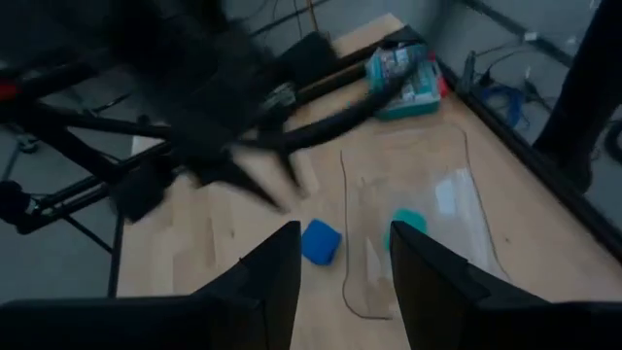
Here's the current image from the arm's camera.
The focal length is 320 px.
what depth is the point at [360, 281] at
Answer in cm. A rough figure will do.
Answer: 45 centimeters
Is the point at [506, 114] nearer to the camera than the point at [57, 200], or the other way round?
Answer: the point at [57, 200]
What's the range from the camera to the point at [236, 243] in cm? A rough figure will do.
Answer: 55 centimeters
